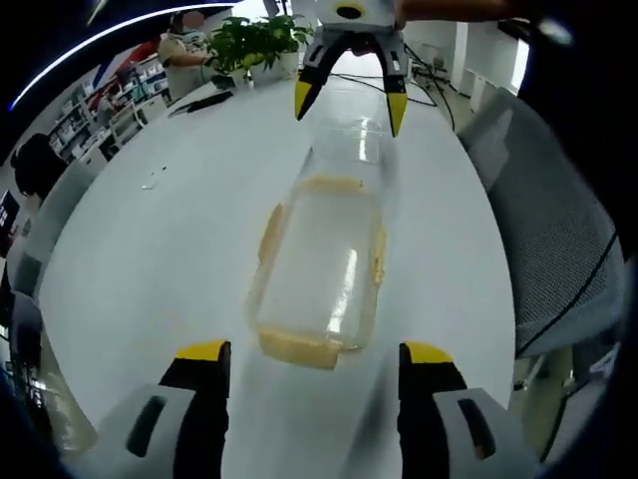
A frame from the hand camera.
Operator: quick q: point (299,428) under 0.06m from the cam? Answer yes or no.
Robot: no
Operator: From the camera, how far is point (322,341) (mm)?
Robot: approximately 160mm
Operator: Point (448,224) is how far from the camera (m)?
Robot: approximately 0.212m
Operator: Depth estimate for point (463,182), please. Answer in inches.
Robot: approximately 9.8in
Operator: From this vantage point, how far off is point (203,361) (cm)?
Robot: approximately 7.6cm
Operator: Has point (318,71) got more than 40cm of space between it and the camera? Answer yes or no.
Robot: no
